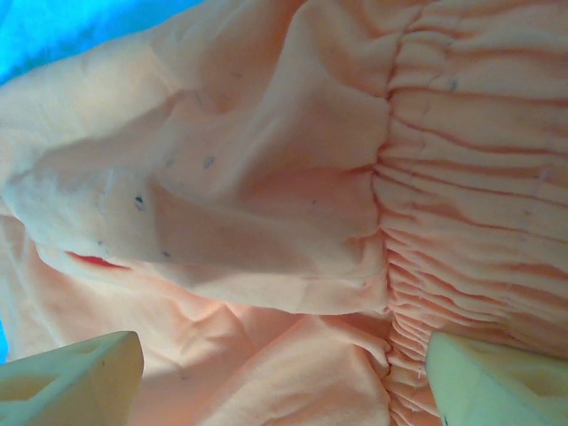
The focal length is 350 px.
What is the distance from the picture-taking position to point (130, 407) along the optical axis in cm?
8.5

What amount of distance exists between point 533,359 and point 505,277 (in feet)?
0.058

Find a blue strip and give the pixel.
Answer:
(62, 31)

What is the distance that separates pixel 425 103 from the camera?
0.252ft

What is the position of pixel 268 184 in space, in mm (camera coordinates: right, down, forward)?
(-4, -9, 94)

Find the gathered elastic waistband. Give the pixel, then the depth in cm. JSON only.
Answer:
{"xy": [470, 222], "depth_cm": 7.6}

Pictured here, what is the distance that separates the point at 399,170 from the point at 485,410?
5.3cm

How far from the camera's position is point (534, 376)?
0.231ft

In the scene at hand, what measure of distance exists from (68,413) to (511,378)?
0.083 metres

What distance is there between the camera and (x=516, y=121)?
0.225ft

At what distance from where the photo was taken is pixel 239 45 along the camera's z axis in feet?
0.349

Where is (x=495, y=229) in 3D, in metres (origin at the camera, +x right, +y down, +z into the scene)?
(0.045, 0.003, 0.074)

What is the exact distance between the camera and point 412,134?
7.9 centimetres

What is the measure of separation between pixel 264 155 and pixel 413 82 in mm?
39

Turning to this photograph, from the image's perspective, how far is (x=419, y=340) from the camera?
95 millimetres

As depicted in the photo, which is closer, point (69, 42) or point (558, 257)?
point (558, 257)

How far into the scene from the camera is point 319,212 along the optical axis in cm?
9.0

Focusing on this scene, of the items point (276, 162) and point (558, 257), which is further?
point (276, 162)

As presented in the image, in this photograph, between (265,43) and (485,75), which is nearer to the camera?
(485,75)
